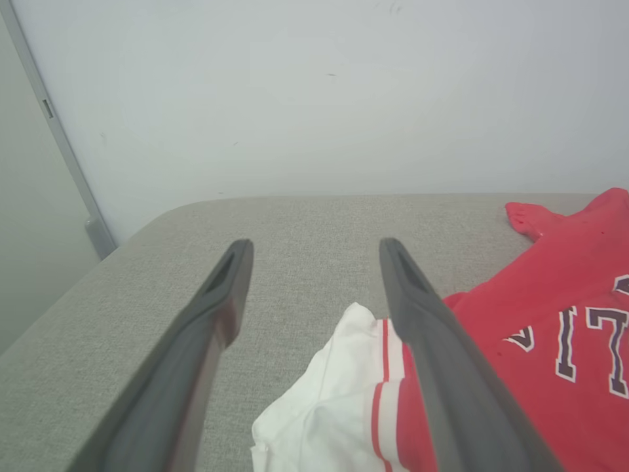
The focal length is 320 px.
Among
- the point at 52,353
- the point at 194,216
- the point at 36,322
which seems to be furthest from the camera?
the point at 194,216

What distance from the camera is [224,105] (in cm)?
63.5

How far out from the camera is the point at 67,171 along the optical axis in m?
0.74

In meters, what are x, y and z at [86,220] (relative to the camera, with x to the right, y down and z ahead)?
(-0.567, -0.039, 0.805)

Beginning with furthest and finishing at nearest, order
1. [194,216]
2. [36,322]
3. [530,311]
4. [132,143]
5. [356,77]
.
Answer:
[132,143]
[356,77]
[194,216]
[36,322]
[530,311]

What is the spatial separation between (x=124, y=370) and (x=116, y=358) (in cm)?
1.9

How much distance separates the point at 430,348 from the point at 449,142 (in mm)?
607

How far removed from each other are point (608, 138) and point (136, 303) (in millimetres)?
782

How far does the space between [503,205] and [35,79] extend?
90.8cm

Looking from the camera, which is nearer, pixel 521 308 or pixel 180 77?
pixel 521 308

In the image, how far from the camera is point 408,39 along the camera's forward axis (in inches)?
20.35

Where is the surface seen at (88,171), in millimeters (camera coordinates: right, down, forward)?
(-549, -157, 783)

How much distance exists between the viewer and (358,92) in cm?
57.5

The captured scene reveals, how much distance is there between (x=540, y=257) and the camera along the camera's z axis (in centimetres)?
27.1

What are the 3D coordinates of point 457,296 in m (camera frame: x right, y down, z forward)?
(0.119, 0.051, 0.264)

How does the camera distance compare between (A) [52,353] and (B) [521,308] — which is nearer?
(B) [521,308]

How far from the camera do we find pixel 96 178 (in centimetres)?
79.0

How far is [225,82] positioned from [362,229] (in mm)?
426

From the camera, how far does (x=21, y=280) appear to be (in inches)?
25.81

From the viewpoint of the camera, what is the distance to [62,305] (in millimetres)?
360

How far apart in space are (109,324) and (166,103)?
1.666 feet

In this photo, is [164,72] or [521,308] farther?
[164,72]

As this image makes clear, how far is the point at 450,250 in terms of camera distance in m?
0.34
